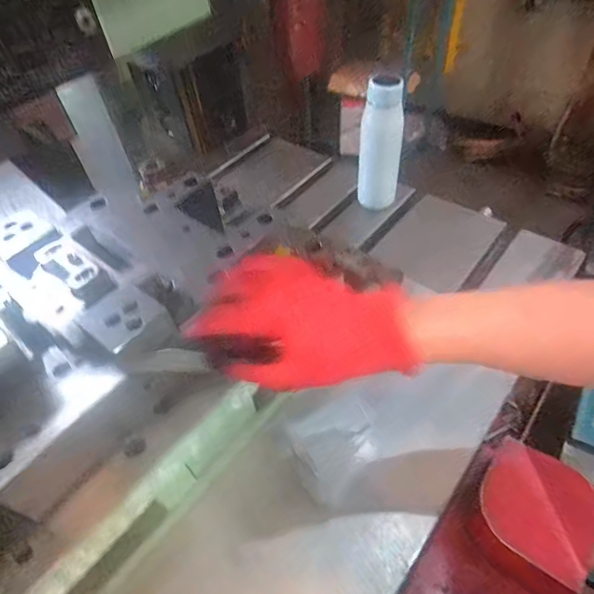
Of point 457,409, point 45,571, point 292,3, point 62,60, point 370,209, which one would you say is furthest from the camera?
point 370,209

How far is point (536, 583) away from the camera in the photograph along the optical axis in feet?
1.657

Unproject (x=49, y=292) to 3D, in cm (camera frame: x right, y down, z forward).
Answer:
(-24.8, -0.5, 44.1)

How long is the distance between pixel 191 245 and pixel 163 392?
173mm

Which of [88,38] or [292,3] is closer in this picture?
[88,38]

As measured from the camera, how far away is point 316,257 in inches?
19.83

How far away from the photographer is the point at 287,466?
0.511 m

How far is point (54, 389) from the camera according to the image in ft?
1.278

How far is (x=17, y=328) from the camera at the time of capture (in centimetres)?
42.5

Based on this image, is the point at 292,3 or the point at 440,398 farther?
the point at 440,398

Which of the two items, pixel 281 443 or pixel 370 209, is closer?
pixel 281 443

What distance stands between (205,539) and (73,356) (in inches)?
9.69

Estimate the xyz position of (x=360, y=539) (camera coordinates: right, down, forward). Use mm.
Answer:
(68, 257, 466)

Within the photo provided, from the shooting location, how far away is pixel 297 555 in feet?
1.529

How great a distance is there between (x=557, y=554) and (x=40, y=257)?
0.611m

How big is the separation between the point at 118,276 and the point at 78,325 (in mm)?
59

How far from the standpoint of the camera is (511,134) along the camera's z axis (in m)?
2.507

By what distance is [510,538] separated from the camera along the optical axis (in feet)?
1.551

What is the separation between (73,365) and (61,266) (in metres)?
0.105

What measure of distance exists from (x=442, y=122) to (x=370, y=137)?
2000mm

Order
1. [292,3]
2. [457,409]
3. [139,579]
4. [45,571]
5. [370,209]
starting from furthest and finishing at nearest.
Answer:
[370,209], [457,409], [139,579], [45,571], [292,3]

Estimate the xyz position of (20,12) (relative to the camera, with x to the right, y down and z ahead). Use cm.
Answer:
(-11.1, -11.4, 17.6)

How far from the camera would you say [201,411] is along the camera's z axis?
0.449 metres
